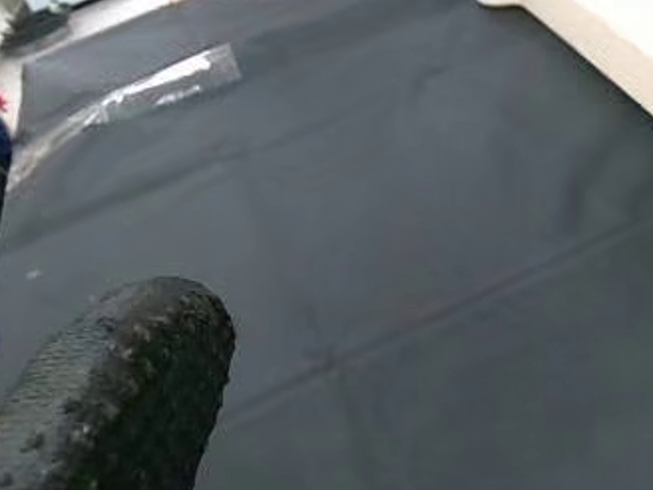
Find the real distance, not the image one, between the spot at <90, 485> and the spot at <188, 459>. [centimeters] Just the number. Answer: 2.1
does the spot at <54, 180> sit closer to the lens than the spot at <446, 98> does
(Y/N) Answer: N
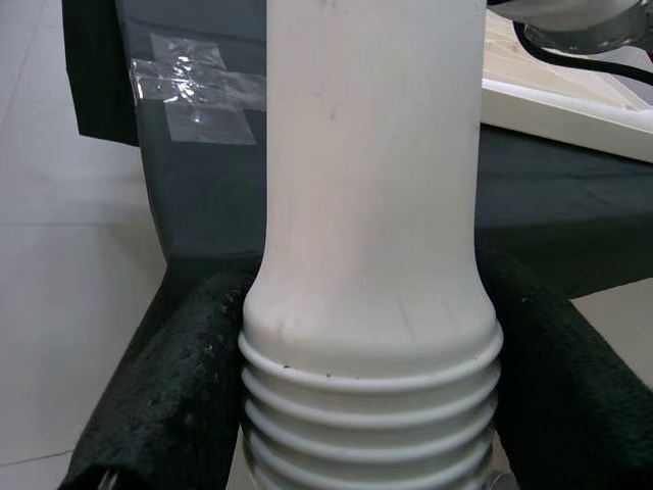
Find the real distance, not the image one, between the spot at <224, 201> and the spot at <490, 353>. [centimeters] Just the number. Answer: 17.1
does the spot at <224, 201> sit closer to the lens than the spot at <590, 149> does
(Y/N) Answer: Y
